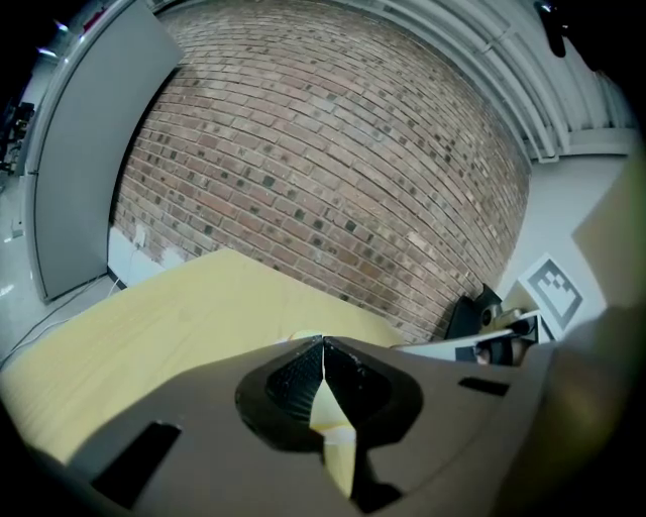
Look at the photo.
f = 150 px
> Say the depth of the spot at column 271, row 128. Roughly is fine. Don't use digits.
Fifty centimetres
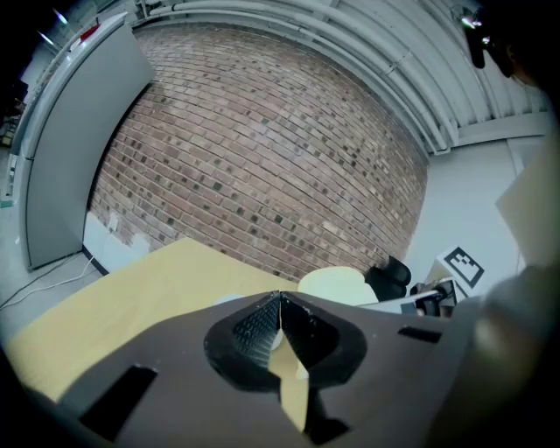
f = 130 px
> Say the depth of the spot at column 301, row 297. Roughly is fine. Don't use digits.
Nine centimetres
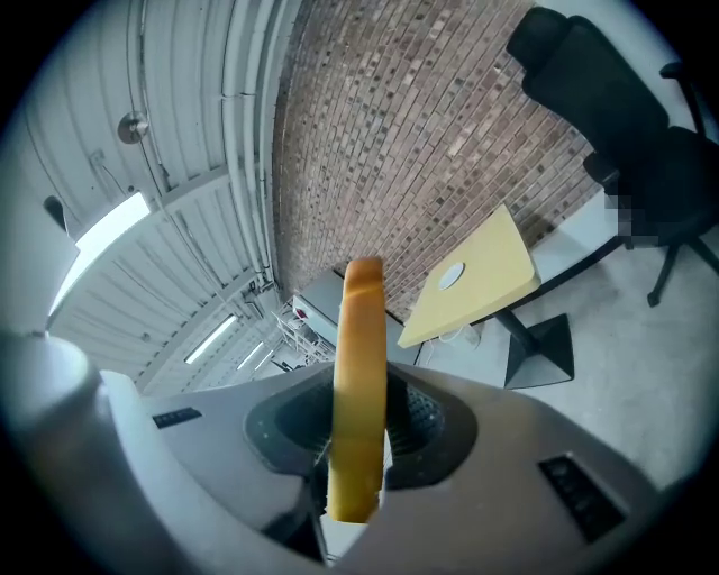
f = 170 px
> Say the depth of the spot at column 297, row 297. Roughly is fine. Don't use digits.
One hundred seventy-four centimetres
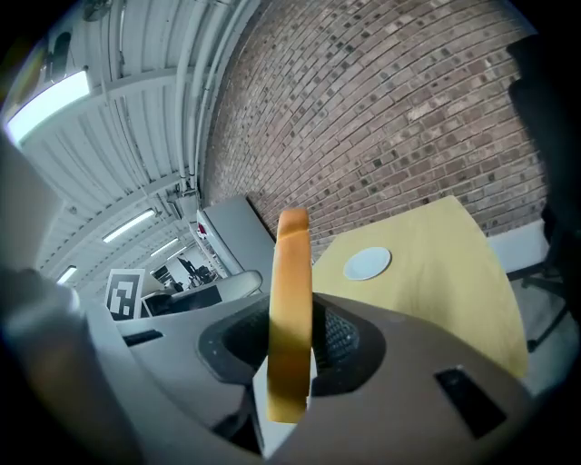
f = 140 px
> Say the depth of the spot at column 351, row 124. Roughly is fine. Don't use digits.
Sixty-one centimetres
